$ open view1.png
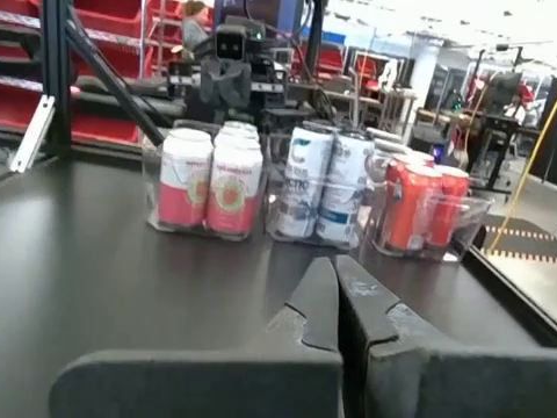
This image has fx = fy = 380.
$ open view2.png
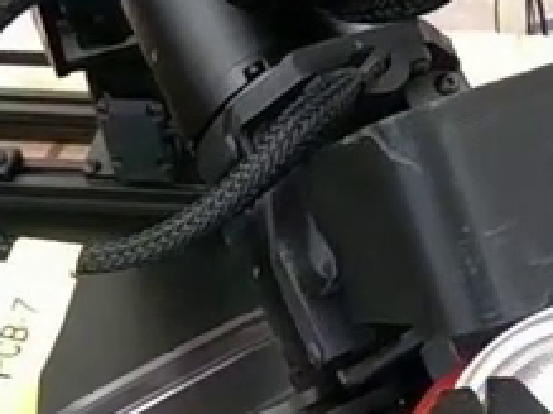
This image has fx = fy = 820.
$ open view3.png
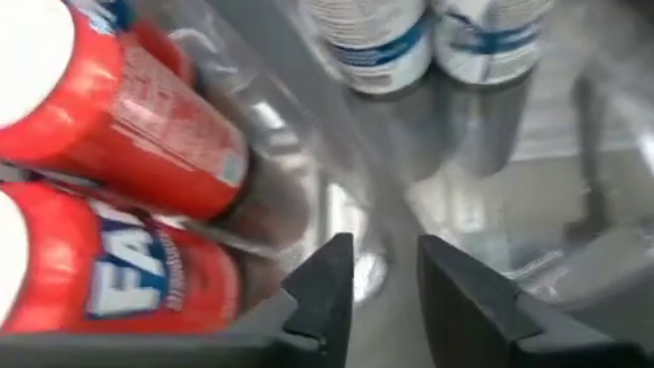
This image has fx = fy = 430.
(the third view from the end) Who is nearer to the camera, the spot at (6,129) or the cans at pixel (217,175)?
The cans at pixel (217,175).
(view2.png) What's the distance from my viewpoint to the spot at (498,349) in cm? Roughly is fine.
13 cm.
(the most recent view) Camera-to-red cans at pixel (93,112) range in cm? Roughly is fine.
15 cm.
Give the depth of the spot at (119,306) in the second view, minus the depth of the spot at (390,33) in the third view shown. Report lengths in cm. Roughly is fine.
14 cm.
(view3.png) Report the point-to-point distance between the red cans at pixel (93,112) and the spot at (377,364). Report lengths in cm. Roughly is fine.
16 cm.
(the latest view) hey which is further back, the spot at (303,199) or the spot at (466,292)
The spot at (303,199).
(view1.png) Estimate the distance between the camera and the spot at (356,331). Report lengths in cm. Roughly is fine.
7 cm.
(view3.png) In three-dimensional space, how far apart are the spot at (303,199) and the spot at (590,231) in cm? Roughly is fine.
15 cm.
